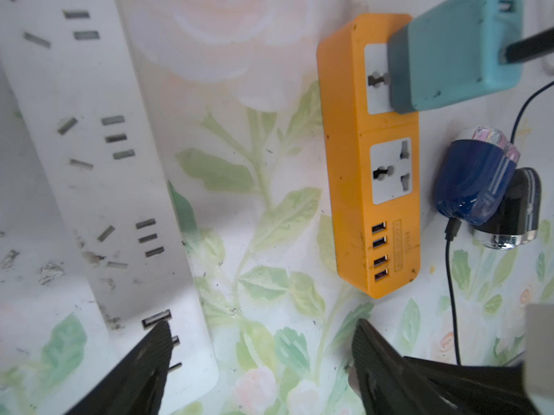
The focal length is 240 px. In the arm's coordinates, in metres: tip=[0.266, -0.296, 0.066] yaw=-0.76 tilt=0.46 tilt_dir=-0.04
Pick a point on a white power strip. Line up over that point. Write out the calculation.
White power strip: pixel (61, 45)
Where the gripper would land: (233, 272)
Gap right in the picture ≈ -0.065 m
Gap up in the picture ≈ 0.104 m
Picture right, in the arm's axes = (cos(yaw), sin(yaw)) = (cos(-0.76), sin(-0.76)) = (0.725, -0.689)
Picture up, in the arm's axes = (-sin(yaw), cos(yaw)) = (0.689, 0.725)
Move = gap right × picture right + gap up × picture up = -0.065 × (0.725, -0.689) + 0.104 × (0.689, 0.725) = (0.025, 0.120) m
Goal = tip + move = (0.266, -0.296) + (0.025, 0.120) = (0.291, -0.176) m
Distance to move = √(0.025² + 0.120²) = 0.123 m
Lined up already (within 0.02 m)? 0.123 ≥ 0.02, so no
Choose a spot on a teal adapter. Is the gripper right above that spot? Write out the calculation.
Teal adapter: pixel (447, 66)
Where the gripper would land: (233, 272)
Gap right in the picture ≈ 0.088 m
Gap up in the picture ≈ 0.104 m
Picture right, in the arm's axes = (cos(yaw), sin(yaw)) = (cos(-0.76), sin(-0.76)) = (0.725, -0.689)
Picture up, in the arm's axes = (-sin(yaw), cos(yaw)) = (0.689, 0.725)
Move = gap right × picture right + gap up × picture up = 0.088 × (0.725, -0.689) + 0.104 × (0.689, 0.725) = (0.135, 0.015) m
Goal = tip + move = (0.266, -0.296) + (0.135, 0.015) = (0.401, -0.281) m
Distance to move = √(0.135² + 0.015²) = 0.136 m
Lined up (within 0.02 m)? 0.136 ≥ 0.02, so no
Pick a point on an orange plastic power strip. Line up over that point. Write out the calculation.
Orange plastic power strip: pixel (377, 230)
Where the gripper would land: (233, 272)
Gap right in the picture ≈ 0.091 m
Gap up in the picture ≈ 0.022 m
Picture right, in the arm's axes = (cos(yaw), sin(yaw)) = (cos(-0.76), sin(-0.76)) = (0.725, -0.689)
Picture up, in the arm's axes = (-sin(yaw), cos(yaw)) = (0.689, 0.725)
Move = gap right × picture right + gap up × picture up = 0.091 × (0.725, -0.689) + 0.022 × (0.689, 0.725) = (0.081, -0.047) m
Goal = tip + move = (0.266, -0.296) + (0.081, -0.047) = (0.347, -0.343) m
Distance to move = √(0.081² + (-0.047)²) = 0.094 m
Lined up already (within 0.02 m)? 0.094 ≥ 0.02, so no
